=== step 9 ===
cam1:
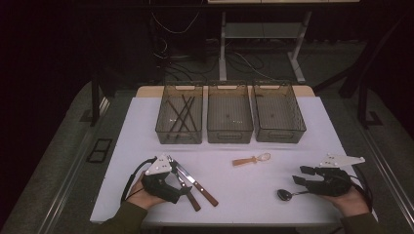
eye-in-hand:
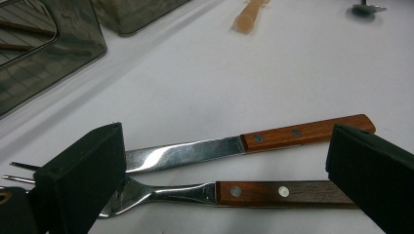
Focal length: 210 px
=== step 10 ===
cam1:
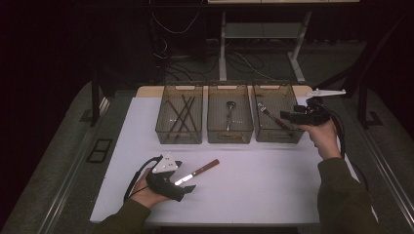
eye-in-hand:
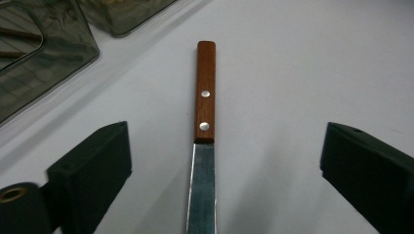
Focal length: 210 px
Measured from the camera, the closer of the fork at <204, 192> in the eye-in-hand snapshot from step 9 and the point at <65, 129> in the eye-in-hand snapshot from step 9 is the fork at <204, 192> in the eye-in-hand snapshot from step 9.
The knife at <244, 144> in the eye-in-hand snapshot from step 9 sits five inches from the camera.
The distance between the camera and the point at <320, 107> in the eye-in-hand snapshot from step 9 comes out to seven inches.
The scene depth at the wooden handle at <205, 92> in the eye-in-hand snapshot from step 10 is six inches.
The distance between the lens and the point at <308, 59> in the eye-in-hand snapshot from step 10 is eight inches.
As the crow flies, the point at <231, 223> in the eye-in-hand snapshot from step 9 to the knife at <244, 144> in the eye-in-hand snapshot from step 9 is two inches.
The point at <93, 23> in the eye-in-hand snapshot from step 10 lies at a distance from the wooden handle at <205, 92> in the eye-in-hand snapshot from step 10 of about six inches.
